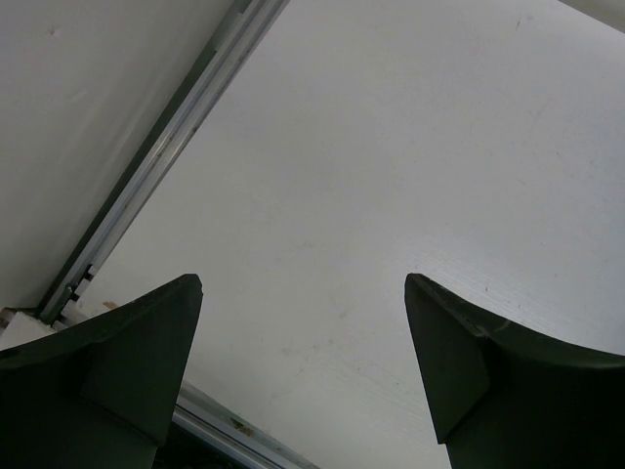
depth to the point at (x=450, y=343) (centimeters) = 10
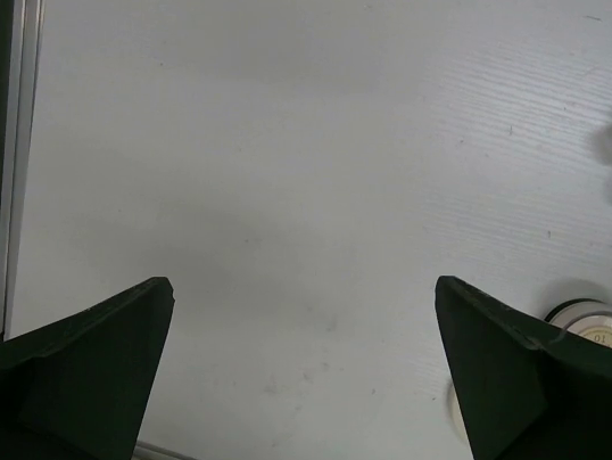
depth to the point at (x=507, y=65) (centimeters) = 30
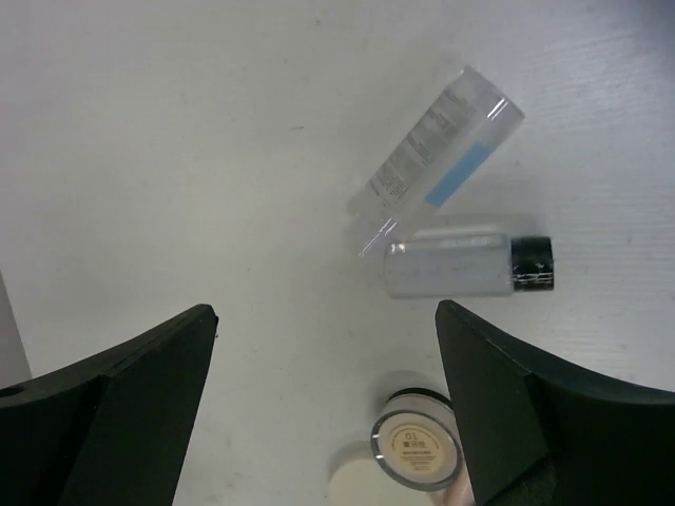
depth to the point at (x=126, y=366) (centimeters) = 9
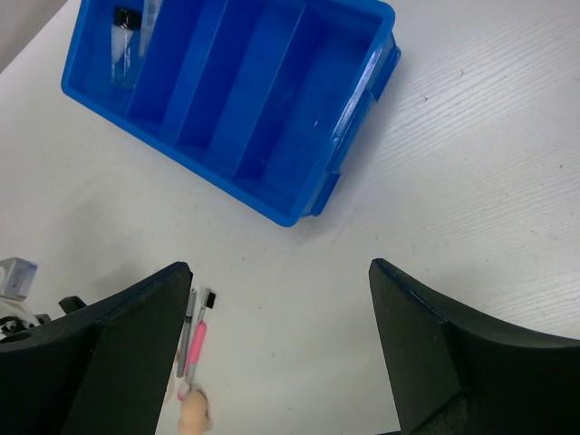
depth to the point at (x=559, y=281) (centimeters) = 31
